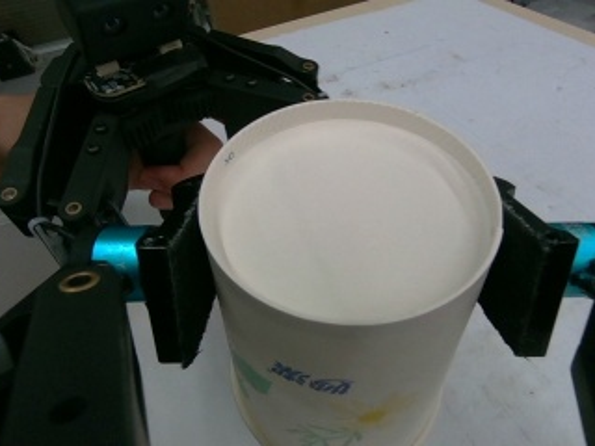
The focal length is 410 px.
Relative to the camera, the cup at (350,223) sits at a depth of 0.08 m.
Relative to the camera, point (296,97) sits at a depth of 0.17 m.
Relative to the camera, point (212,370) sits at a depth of 0.22 m.
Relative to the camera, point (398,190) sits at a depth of 0.08 m.
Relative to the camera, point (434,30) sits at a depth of 0.48 m.
